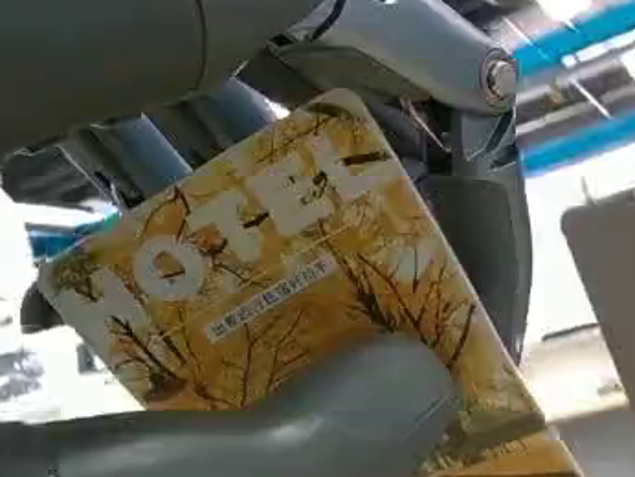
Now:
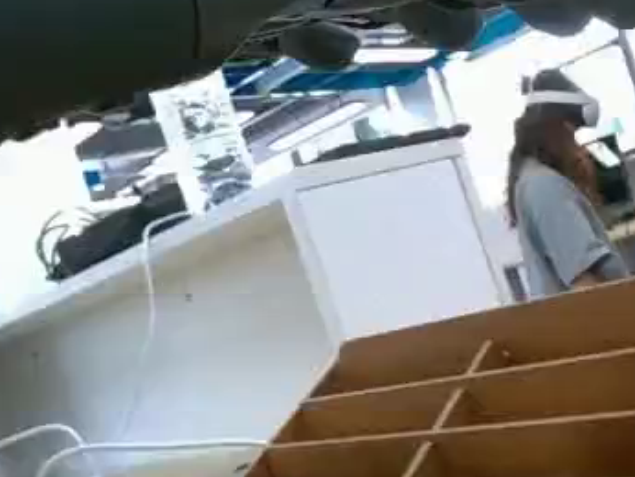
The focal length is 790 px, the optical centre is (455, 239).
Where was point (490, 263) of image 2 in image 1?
out of view
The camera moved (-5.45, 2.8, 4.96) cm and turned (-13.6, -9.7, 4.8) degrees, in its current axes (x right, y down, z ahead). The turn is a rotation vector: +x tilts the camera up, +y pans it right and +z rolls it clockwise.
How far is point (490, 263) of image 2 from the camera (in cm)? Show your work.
In image 1: out of view, so can't triangulate
Estimated depth ≈ 69.8 cm
